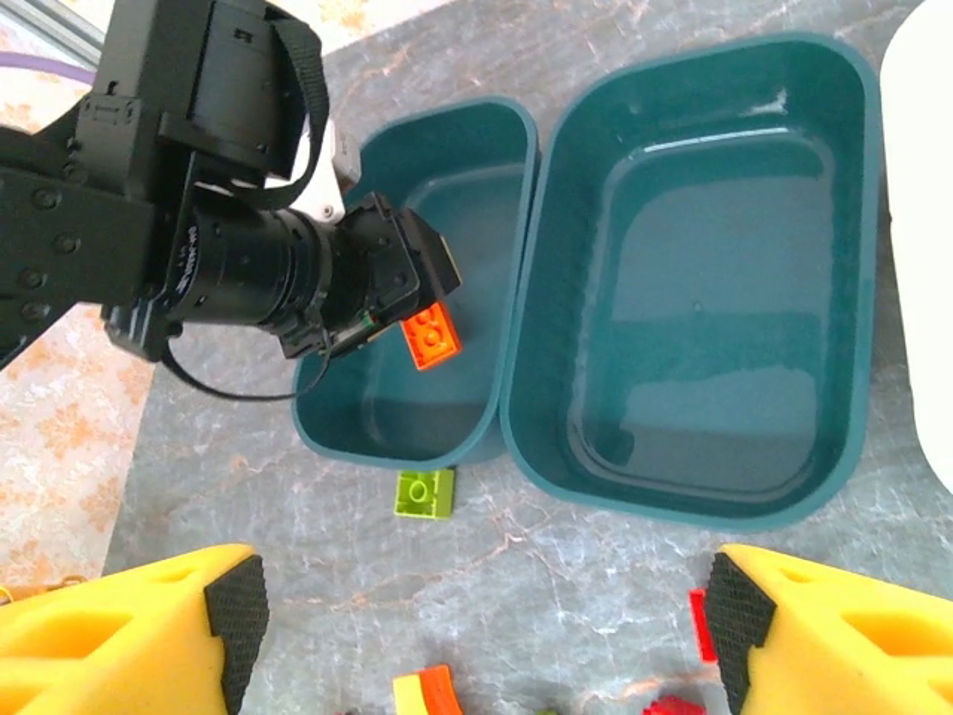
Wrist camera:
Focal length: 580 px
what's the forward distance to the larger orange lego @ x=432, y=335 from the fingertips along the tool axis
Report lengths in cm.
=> Roughly 29.3 cm.
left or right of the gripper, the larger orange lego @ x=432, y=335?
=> Left.
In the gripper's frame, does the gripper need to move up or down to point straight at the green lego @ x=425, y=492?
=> Down.
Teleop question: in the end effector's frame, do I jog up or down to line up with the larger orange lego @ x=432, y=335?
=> Down.
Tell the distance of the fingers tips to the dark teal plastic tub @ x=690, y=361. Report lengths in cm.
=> Roughly 26.4 cm.
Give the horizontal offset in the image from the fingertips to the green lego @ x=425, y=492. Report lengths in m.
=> Left by 0.039 m.
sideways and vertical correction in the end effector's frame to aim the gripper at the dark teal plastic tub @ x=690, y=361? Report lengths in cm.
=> Right by 11.7 cm, down by 7.6 cm.
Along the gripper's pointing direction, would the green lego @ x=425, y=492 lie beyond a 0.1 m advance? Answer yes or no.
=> Yes.
